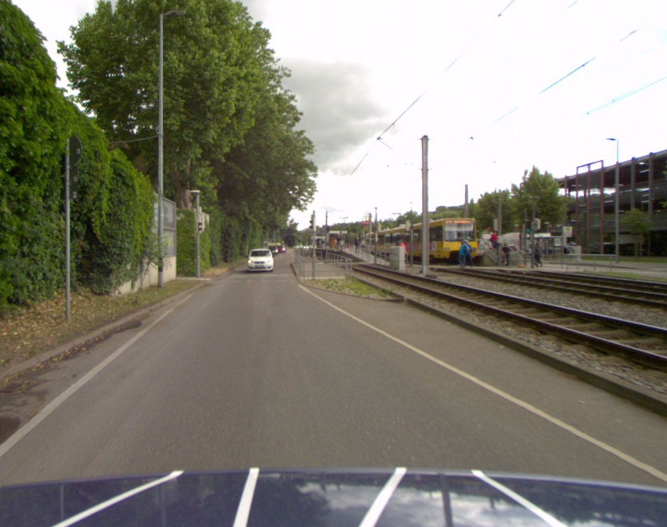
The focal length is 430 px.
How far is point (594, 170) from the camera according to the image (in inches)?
2432

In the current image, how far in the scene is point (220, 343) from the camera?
754 cm

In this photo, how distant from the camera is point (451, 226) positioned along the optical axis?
3505 cm

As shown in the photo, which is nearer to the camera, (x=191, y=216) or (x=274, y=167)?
(x=191, y=216)

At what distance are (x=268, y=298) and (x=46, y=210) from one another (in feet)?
24.1

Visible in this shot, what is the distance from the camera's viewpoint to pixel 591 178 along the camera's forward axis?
2451 inches

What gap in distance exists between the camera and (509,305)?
12.2 metres

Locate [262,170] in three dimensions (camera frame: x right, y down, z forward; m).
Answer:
(-6.36, -7.81, 35.92)

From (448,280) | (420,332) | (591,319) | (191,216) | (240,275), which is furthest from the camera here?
(240,275)

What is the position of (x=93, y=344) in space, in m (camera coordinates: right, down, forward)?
(-4.29, 1.44, 7.07)

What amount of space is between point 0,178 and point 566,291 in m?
15.2

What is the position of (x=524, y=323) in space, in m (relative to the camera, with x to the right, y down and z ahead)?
(3.26, 1.06, 8.56)

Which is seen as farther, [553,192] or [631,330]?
[553,192]

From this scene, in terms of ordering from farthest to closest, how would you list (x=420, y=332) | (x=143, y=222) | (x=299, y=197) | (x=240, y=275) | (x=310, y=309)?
(x=299, y=197) → (x=240, y=275) → (x=143, y=222) → (x=310, y=309) → (x=420, y=332)

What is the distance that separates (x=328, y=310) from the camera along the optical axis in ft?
36.2

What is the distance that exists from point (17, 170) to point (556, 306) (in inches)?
489

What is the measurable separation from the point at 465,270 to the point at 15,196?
81.2ft

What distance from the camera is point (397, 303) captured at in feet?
39.4

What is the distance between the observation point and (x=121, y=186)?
35.3 feet

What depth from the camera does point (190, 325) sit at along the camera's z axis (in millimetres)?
9236

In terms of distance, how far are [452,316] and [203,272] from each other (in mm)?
16903

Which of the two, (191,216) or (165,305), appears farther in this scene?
(191,216)

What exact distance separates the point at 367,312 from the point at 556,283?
10.7 meters
